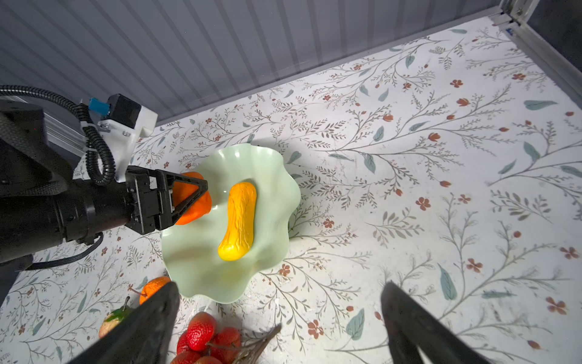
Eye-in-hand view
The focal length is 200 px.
<question>Turn the image a quarter turn counterclockwise. Which of the long yellow fruit at pixel x=237, y=241 or the strawberry-like fruit at pixel x=201, y=330 would then be further left?</question>
<answer>the long yellow fruit</answer>
<question>If the photo were mistakenly rotated 180 degrees and then flipped top-to-bottom, which side of centre would the strawberry-like fruit at pixel x=201, y=330 be on, right or left?</question>
<answer>right</answer>
